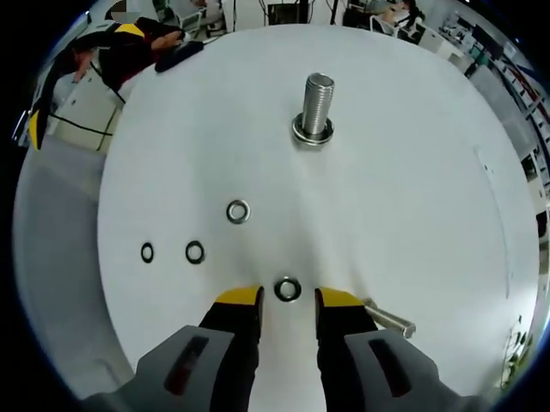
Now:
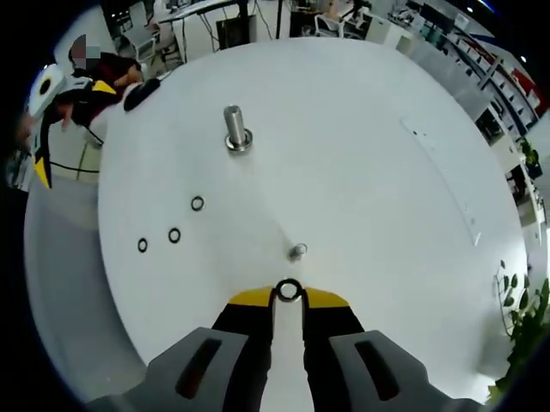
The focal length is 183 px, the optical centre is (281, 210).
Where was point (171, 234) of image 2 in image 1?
[190, 250]
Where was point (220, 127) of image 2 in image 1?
[284, 108]
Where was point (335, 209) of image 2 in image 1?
[418, 253]
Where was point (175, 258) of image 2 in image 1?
[193, 284]
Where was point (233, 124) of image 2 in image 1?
[315, 103]
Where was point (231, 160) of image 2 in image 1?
[296, 153]
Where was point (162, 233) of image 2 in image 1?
[178, 244]
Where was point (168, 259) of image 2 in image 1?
[182, 283]
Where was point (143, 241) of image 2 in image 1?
[148, 247]
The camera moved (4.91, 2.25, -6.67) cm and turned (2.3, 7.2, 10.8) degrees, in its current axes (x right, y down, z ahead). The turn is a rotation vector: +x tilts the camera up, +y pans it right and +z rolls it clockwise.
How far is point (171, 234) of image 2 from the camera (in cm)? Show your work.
In image 1: (190, 250)
Lens distortion: too large to triangulate
Estimated depth ≈ 19.0 cm
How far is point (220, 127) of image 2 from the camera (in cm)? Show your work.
In image 1: (284, 108)
Lens distortion: too large to triangulate
Estimated depth ≈ 24.3 cm
